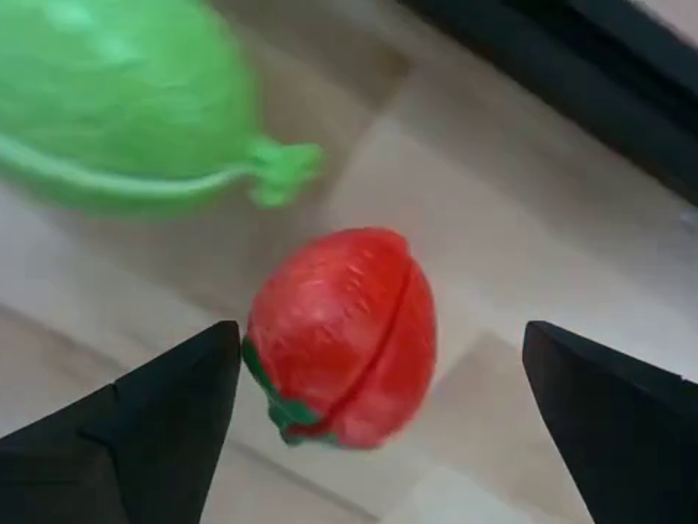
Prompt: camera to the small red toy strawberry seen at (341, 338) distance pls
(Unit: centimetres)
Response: 9.1 cm.

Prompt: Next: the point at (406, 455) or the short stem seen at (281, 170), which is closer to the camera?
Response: The short stem seen at (281, 170).

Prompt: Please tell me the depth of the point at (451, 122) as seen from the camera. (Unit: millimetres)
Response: 113 mm.

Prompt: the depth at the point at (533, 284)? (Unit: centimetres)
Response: 12.3 cm.

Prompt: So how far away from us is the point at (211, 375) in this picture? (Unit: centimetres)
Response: 8.7 cm.

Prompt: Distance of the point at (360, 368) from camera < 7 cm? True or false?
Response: False.

